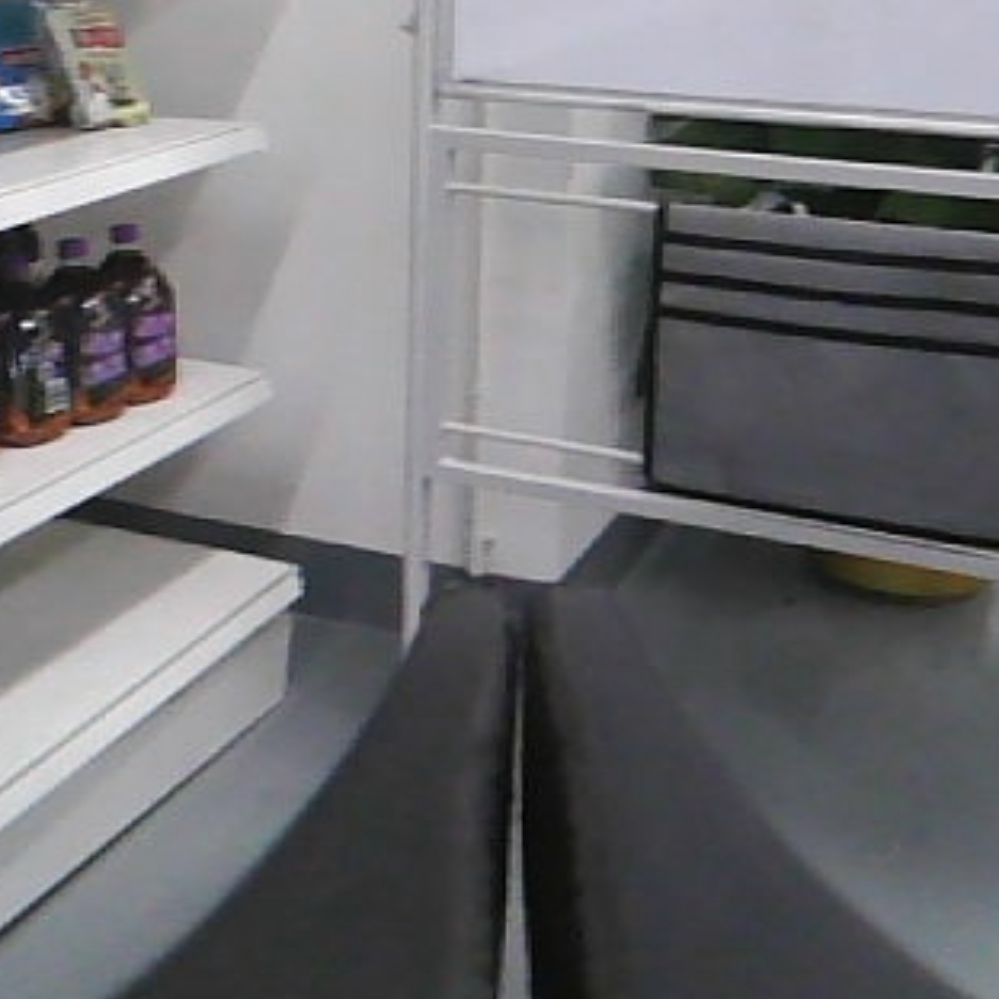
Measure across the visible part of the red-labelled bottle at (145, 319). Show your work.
Physical size ≈ 20.1 cm
Edges: (126, 221), (160, 397)
Apparent size = √((160 - 126)² + (397 - 221)²) = 179 px
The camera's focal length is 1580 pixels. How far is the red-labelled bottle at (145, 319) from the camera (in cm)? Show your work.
Distance from the camera = focal length × physical size / apparent size = 1580 × 20.1 / 179 = 177.4 cm
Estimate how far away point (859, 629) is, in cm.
222.1
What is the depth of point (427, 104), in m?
1.559
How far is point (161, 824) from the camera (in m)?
1.619
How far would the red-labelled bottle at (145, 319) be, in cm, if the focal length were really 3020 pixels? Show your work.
Distance from the camera = focal length × physical size / apparent size = 3020 × 20.1 / 179 = 339.1 cm
